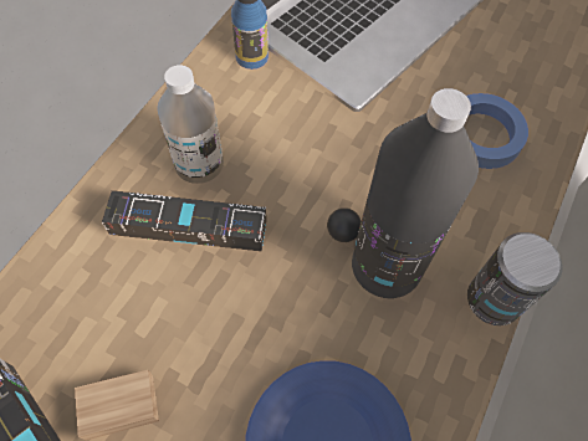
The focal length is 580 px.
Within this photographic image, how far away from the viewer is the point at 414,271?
2.036 ft

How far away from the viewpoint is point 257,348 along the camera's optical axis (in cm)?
66.1

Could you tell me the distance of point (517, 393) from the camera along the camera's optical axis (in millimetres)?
1273

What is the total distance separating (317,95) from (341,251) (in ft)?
0.82

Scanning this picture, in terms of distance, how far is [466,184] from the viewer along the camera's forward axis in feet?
1.59

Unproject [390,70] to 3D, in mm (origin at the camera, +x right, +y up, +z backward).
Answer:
(142, 221, -839)

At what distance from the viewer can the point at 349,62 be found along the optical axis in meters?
0.84

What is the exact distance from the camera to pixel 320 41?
2.827ft

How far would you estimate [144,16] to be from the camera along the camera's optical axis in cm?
191.7

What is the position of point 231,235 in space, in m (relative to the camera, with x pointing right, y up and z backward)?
(-0.073, -0.018, -0.686)

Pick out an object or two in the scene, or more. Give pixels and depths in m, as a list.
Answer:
- plate [328,437]: 0.615 m
- box [185,220]: 0.694 m
- bottle [414,196]: 0.483 m

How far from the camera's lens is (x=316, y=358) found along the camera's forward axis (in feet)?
2.15
